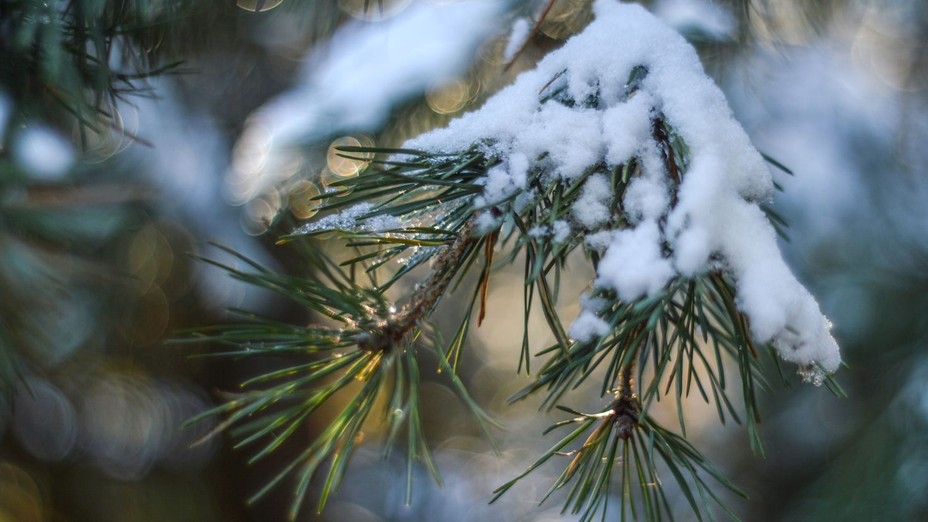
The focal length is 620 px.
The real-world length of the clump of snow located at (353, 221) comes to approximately 1.2 inches.
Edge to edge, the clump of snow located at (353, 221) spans 0.3 inches.
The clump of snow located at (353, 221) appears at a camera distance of 6.6 inches.
